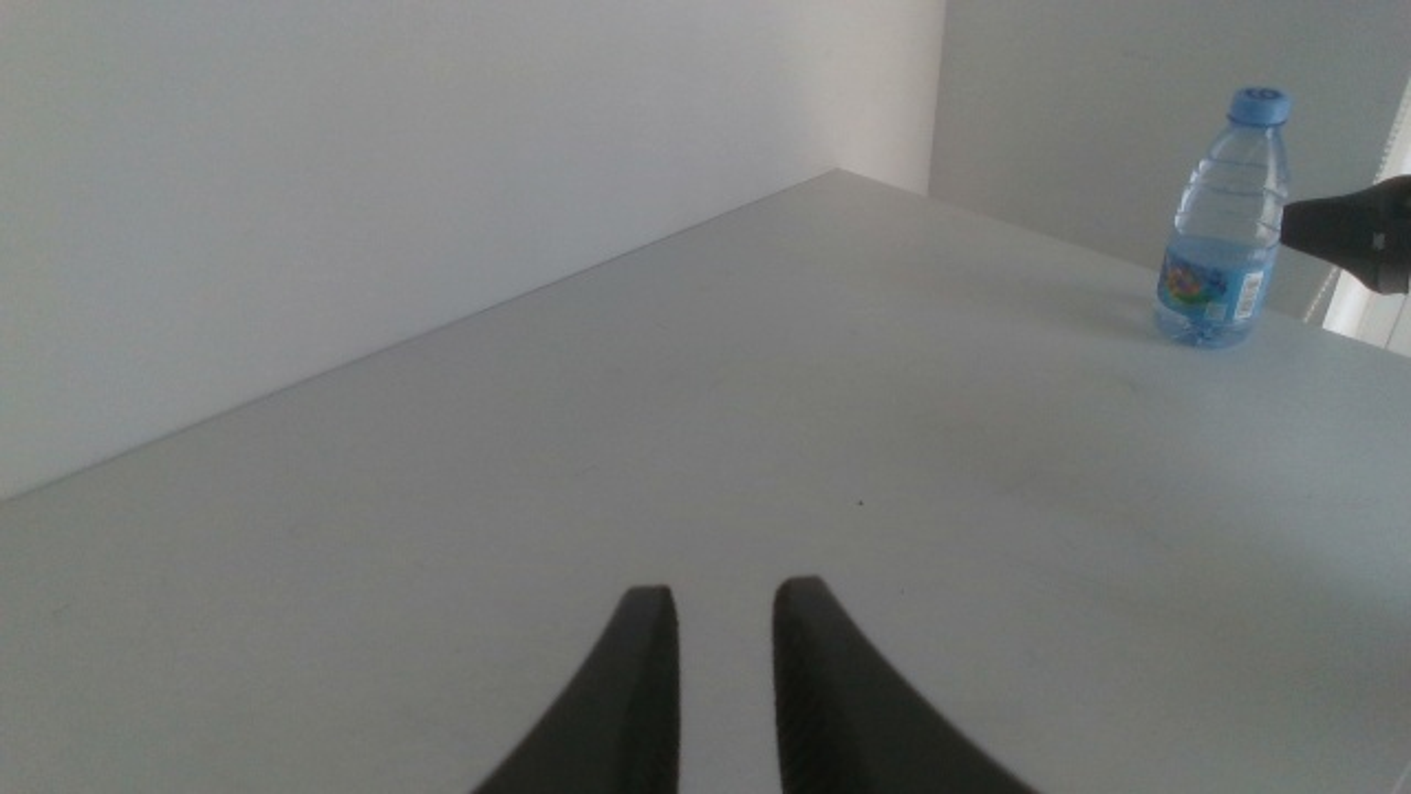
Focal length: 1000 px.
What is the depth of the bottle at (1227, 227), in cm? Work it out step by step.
Actual size ≈ 16.3 cm
Endpoints: (1198, 344), (1262, 89)
Size in the image = √((1262 - 1198)² + (344 - 89)²) = 263 px
Distance from the camera = focal length · actual size / size in the image = 1000 · 16.3 / 263 = 62.0 cm
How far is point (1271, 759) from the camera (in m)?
0.409
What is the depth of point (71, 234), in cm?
54.7
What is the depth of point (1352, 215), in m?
0.473
